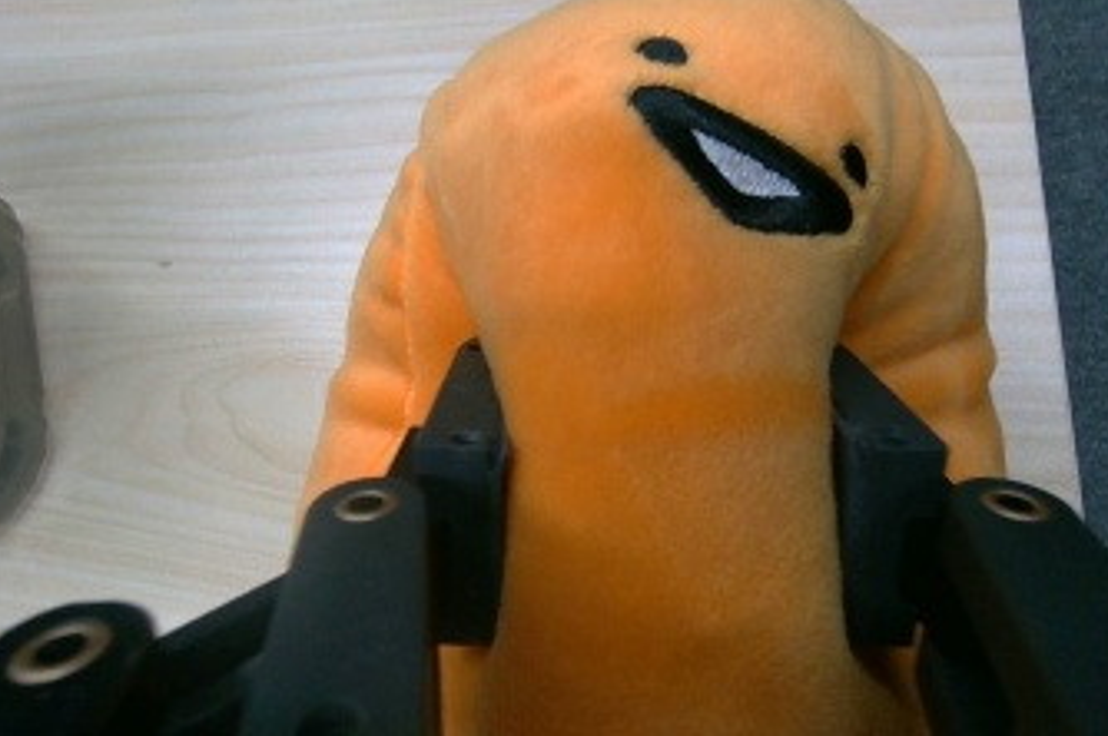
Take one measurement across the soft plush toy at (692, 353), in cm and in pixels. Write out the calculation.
Physical size ≈ 9.6 cm
Opposite edges: (349, 353), (990, 353)
Size in pixels = 990 - 349 = 641 px
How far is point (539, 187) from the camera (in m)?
0.072
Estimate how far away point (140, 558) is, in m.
0.190
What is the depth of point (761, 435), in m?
0.072
